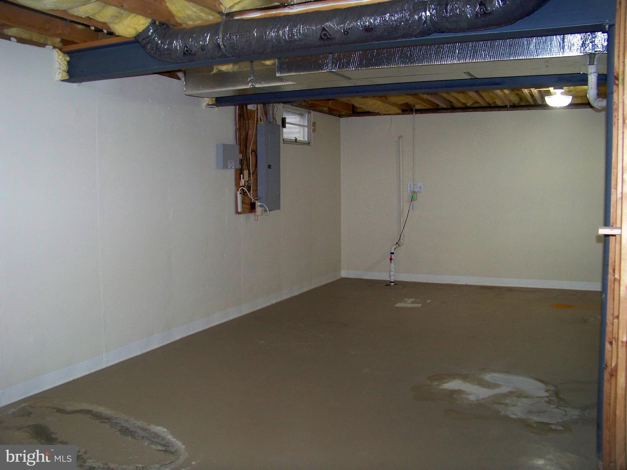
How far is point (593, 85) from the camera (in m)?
3.719
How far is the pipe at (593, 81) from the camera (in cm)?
379.3
